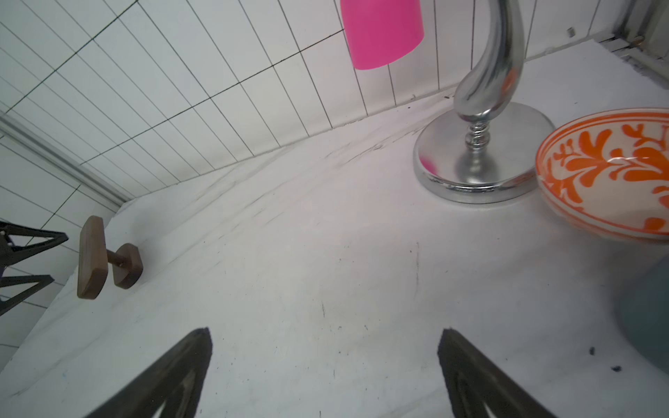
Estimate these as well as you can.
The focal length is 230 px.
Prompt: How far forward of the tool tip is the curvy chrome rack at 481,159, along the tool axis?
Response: 20.4 centimeters forward.

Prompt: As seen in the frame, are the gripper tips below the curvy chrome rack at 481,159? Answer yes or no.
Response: Yes.

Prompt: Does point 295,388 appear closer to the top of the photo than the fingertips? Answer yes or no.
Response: No.

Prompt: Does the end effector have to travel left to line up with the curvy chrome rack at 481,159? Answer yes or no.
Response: no

